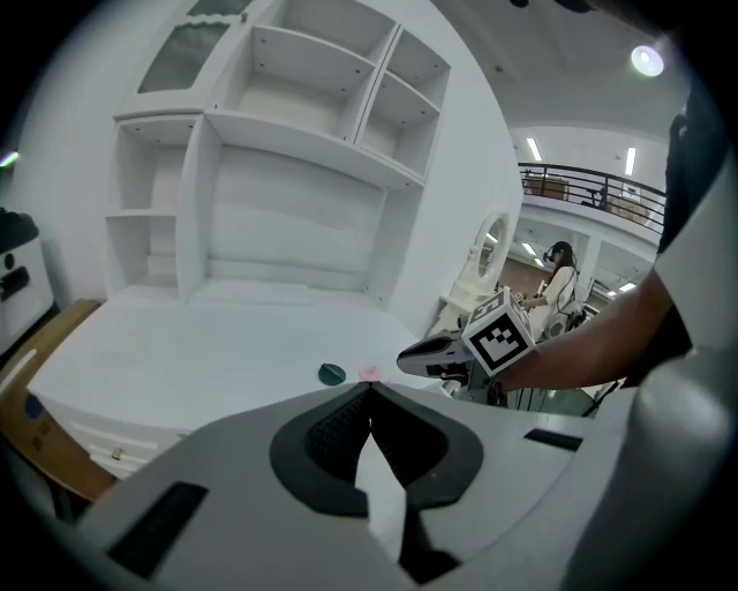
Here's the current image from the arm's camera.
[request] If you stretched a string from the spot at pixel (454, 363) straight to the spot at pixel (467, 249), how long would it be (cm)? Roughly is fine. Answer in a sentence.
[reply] The estimated distance from the spot at pixel (467, 249) to the spot at pixel (454, 363) is 130 centimetres.
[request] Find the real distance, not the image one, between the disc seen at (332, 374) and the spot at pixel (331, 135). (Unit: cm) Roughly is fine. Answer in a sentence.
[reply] A string stretched from the disc seen at (332, 374) to the spot at pixel (331, 135) would measure 58 centimetres.
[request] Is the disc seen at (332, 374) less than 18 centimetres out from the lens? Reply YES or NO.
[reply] NO
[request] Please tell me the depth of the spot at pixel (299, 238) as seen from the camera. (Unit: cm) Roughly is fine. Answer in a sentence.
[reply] The spot at pixel (299, 238) has a depth from the camera of 66 centimetres.
